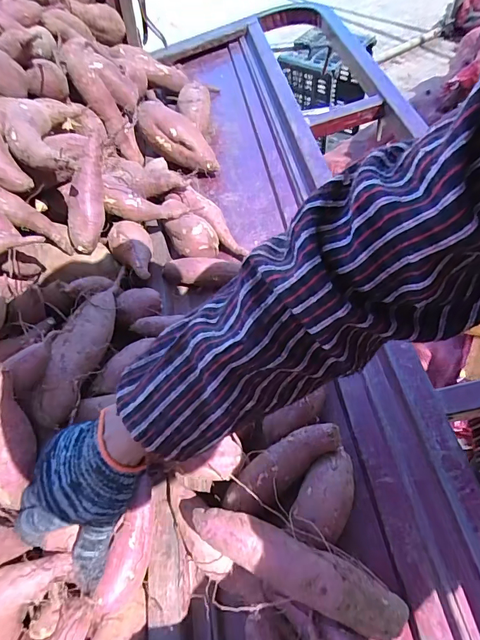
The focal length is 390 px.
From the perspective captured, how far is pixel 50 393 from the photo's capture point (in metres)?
0.39

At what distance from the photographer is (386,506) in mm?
378

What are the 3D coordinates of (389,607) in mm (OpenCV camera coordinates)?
(116, 223, 304)

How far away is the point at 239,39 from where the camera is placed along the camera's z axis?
94.6 centimetres

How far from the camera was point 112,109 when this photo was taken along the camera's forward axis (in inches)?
27.11

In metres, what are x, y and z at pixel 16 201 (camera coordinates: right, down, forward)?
(-0.271, -0.143, 0.474)

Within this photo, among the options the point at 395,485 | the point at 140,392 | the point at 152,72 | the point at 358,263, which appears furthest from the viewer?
the point at 152,72

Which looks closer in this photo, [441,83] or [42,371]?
[42,371]

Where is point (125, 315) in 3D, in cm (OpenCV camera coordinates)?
(-14.4, -0.5, 49.1)

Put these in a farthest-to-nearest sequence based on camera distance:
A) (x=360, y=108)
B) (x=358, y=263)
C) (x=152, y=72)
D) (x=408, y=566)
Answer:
(x=152, y=72) → (x=360, y=108) → (x=408, y=566) → (x=358, y=263)

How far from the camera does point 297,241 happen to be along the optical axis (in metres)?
0.24

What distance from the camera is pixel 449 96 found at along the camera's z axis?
1.29m

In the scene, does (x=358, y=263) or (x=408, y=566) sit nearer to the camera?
(x=358, y=263)

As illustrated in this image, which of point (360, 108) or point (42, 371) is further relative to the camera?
point (360, 108)

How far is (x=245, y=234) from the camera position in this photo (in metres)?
0.64

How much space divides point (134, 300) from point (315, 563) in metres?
0.34

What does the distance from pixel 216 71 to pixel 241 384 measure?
3.090ft

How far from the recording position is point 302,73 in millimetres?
1504

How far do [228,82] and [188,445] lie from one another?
0.87 meters

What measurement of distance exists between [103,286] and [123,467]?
0.820ft

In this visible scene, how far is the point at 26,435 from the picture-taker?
376mm

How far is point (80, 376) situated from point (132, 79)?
59.2cm

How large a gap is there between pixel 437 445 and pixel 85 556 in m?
0.33
